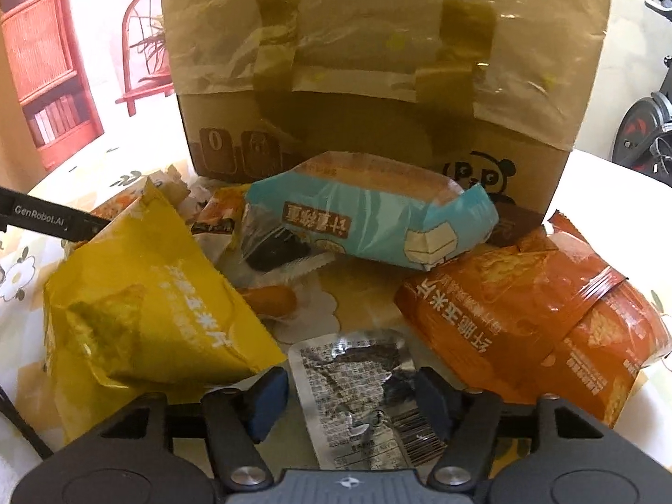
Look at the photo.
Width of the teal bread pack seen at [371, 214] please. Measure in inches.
1.9 in
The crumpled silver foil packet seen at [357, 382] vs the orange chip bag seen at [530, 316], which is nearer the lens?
the orange chip bag
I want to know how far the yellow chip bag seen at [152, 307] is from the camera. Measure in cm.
10.5 cm
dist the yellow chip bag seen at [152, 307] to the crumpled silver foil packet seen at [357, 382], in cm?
9.7 cm
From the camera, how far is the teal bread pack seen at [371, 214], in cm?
15.5 cm
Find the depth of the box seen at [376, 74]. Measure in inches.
6.6 in
